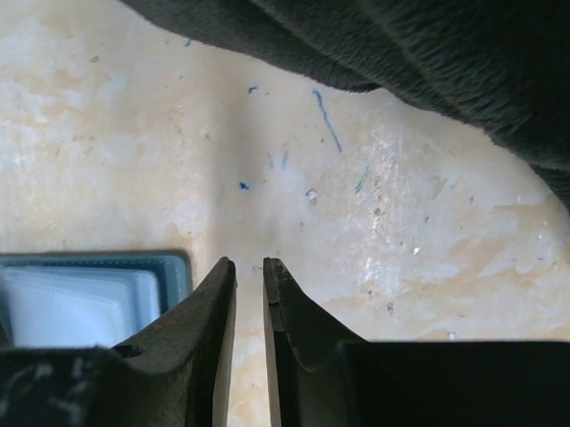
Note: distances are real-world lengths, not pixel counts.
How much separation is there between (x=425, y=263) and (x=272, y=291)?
8.8cm

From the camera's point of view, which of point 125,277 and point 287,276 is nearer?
point 287,276

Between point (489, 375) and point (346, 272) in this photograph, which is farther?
point (346, 272)

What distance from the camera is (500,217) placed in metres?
0.173

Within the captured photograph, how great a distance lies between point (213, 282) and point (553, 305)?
0.146m

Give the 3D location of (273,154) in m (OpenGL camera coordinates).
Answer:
(-0.004, 0.022, -0.163)

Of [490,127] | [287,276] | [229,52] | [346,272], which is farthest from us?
[346,272]

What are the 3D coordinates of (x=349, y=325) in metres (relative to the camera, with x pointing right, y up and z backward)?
(0.026, -0.046, -0.183)

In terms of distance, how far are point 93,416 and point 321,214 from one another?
0.468 feet

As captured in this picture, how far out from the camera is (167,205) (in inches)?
6.55

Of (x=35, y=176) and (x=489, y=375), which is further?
(x=35, y=176)

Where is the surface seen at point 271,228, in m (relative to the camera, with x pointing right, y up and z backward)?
(-0.005, -0.006, -0.170)

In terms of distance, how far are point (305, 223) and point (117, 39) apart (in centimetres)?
9.5

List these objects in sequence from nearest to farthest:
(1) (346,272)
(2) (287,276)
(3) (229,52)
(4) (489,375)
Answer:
(4) (489,375), (2) (287,276), (3) (229,52), (1) (346,272)

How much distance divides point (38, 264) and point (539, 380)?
0.180m

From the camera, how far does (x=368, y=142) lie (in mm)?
163

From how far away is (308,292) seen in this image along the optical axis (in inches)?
7.02

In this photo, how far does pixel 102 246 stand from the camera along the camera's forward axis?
16.9cm

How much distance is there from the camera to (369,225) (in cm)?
17.2

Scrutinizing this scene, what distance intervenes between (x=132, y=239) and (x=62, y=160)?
3.9cm

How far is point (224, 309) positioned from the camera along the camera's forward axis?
0.102 metres

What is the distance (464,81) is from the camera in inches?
2.61

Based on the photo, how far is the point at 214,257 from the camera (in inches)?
6.79
